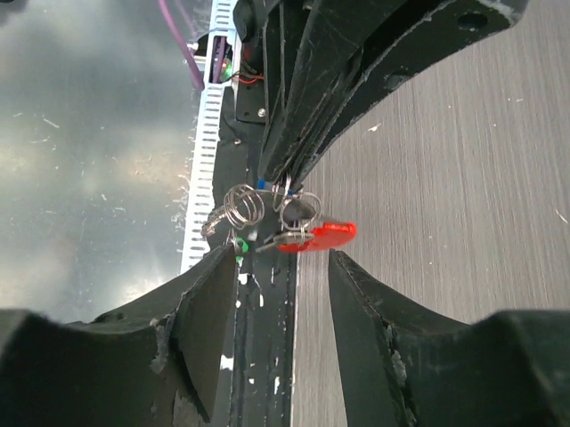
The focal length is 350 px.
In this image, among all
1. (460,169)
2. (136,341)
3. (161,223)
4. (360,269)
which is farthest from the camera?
(460,169)

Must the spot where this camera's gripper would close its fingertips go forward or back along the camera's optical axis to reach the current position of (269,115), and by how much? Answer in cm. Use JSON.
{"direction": "forward", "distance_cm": 2.4}

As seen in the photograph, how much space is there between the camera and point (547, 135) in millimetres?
515

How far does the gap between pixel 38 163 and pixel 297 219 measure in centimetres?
38.3

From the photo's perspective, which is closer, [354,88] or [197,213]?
[354,88]

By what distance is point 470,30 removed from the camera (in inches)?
3.85

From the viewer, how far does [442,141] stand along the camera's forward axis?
1.615 feet

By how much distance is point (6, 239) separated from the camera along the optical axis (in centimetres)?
39.4

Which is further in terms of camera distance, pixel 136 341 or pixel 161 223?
pixel 161 223

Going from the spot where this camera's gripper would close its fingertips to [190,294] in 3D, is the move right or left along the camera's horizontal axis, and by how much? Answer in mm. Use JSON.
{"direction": "left", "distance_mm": 23}

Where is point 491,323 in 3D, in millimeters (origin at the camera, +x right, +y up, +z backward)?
(23, -12, -39)

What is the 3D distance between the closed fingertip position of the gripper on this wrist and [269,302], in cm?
27.5

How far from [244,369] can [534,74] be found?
1.995 ft

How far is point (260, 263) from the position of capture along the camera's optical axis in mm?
419

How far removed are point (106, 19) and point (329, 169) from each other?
0.375m

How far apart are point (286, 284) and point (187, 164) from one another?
19.4cm

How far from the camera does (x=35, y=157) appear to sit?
16.56 inches

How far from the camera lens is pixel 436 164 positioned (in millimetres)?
482

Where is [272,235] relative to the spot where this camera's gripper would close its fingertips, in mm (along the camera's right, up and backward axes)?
(-5, 5, -56)

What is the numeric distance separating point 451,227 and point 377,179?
0.386 ft

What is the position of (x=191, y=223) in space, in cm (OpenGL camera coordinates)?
(-11.5, -1.3, -42.2)

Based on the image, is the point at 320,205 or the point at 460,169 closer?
the point at 320,205

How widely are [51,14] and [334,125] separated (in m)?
0.530

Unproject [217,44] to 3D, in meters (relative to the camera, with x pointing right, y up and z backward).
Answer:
(-0.097, 0.239, -0.491)

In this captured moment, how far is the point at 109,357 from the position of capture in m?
0.050

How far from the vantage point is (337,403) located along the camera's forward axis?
39.0cm

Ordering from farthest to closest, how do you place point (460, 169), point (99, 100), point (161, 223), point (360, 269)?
1. point (460, 169)
2. point (99, 100)
3. point (161, 223)
4. point (360, 269)
